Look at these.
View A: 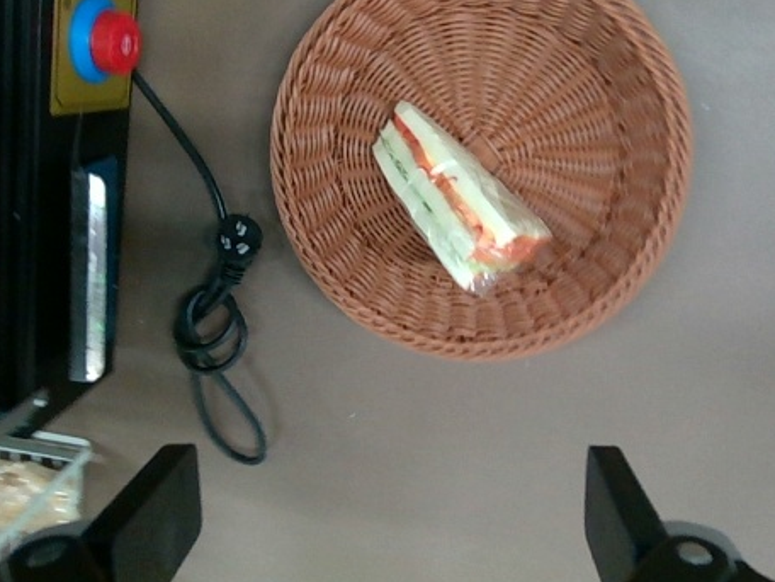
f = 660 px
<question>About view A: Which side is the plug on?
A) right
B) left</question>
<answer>B</answer>
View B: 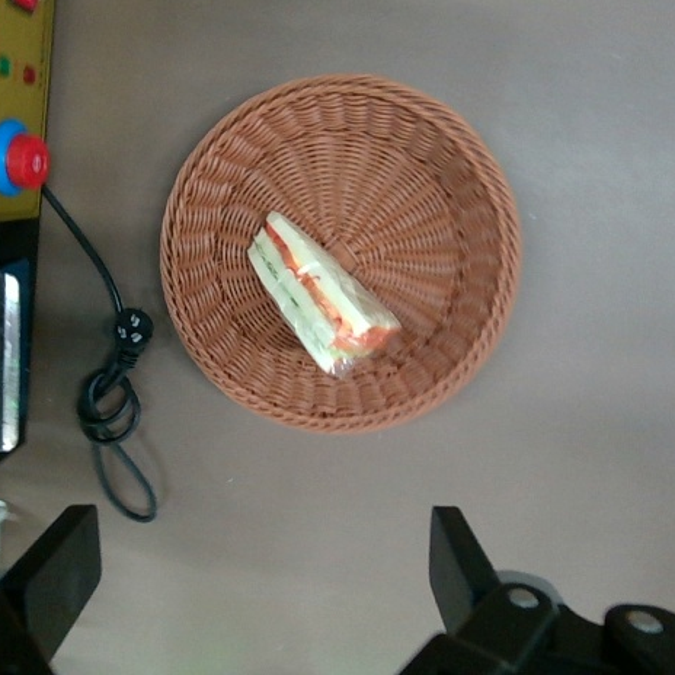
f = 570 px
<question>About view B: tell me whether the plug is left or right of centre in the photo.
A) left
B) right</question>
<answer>A</answer>
